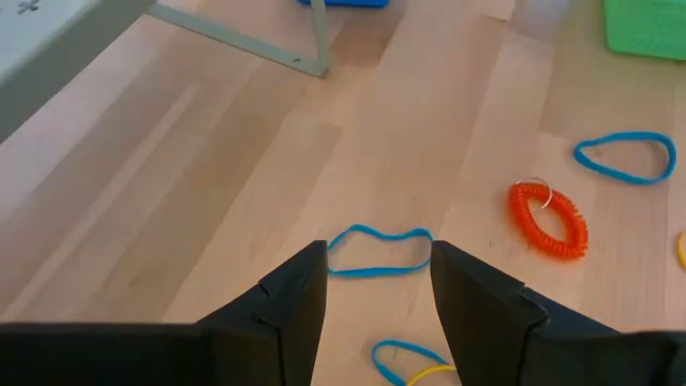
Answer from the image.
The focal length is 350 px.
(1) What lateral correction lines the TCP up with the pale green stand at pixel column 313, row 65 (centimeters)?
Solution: 4.0 left
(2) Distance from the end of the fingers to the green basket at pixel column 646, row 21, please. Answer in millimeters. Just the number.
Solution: 366
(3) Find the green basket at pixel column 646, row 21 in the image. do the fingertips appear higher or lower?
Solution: Lower.
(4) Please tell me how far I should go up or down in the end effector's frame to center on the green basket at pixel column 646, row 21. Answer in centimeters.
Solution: 9.7 up
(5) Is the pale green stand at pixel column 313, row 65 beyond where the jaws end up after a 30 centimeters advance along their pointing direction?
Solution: No.
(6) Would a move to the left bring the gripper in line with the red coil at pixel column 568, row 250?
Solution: No.
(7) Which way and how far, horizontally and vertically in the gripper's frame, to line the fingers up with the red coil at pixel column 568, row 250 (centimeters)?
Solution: 13.6 right, 5.5 down
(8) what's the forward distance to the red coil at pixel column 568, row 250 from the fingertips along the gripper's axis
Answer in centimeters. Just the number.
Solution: 10.4
